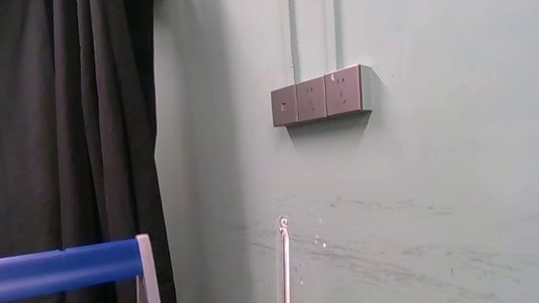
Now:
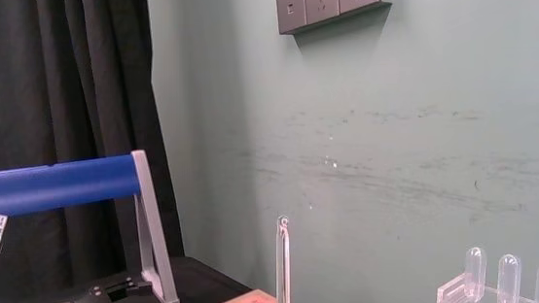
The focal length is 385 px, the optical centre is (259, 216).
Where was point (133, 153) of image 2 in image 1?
[138, 237]
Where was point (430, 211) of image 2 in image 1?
[412, 294]
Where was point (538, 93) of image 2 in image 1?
[499, 197]
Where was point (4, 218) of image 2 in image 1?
out of view
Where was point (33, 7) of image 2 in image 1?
[52, 93]
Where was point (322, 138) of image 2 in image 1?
[312, 219]
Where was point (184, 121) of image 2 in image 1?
[183, 193]
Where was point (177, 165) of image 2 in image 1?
[174, 233]
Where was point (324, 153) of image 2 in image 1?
[314, 234]
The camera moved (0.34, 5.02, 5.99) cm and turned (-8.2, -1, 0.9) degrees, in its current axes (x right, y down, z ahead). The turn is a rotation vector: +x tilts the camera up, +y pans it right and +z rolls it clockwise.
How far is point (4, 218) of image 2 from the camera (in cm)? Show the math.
In image 1: out of view, so can't triangulate
Estimated depth ≈ 36.1 cm
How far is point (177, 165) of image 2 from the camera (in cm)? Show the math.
In image 1: (174, 233)
Lens distortion: small
With the camera's turn undone = (174, 233) rotated by (8.2, 1, -0.9) degrees = (181, 179)
Shift in y = 179 - 165 = 14 px
Pixels from centre = 179 - 216 = -37 px
Depth = (focal length · move down - pixels from centre · move ahead) / shift = (385 · 5.02 - (-37) · 5.99) / 14 = (1932.7 - (-221.63)) / 14 = 2154.33 / 14 = 153.9 cm
